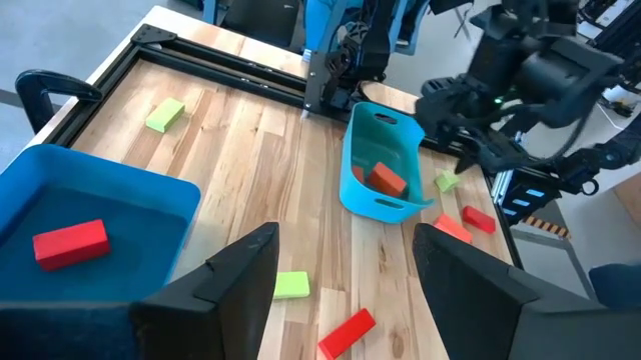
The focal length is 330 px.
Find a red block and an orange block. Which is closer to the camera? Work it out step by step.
Red block: at (65, 246), depth ≈ 32.7 cm
Orange block: at (446, 221), depth ≈ 54.5 cm
Comparison: 32.7 < 54.5
Closer to the camera: red block
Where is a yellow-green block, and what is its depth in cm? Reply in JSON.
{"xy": [170, 109], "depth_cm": 50.7}
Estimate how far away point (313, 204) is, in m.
0.510
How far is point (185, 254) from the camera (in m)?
0.399
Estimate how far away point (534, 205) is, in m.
0.821
